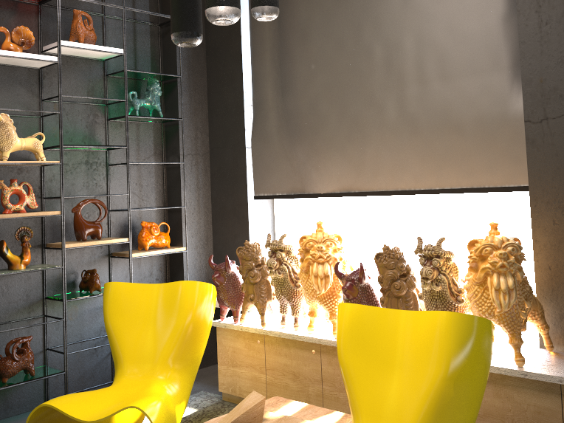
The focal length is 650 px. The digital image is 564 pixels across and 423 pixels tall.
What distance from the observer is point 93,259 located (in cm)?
482

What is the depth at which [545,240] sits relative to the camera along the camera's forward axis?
3230 millimetres

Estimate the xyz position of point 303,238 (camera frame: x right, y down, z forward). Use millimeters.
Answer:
(126, 150, 3782)

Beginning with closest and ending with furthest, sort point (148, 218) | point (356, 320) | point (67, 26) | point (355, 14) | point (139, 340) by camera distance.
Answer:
point (356, 320)
point (139, 340)
point (355, 14)
point (67, 26)
point (148, 218)

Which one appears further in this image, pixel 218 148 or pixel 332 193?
pixel 218 148

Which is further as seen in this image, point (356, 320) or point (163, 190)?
point (163, 190)

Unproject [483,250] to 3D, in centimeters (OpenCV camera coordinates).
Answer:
(91, 18, 294)

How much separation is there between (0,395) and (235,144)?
7.62 feet

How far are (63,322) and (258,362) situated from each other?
4.24ft

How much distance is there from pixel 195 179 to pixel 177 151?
0.86ft

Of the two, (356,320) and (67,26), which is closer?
(356,320)

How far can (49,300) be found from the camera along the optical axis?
181 inches

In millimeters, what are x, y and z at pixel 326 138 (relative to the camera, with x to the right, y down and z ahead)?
(305, -499, 4435)

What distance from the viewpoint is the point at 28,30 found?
14.1 ft

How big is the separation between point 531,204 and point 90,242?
285 centimetres

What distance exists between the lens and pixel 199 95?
5270 millimetres

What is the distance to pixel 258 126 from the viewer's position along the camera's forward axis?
4.93 m

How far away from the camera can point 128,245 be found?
5.02 metres

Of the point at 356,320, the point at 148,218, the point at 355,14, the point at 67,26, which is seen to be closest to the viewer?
the point at 356,320

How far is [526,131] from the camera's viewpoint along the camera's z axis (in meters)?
3.25

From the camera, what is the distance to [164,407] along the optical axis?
3.26 meters

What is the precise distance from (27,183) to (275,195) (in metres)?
1.69

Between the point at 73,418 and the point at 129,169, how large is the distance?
1.99 metres
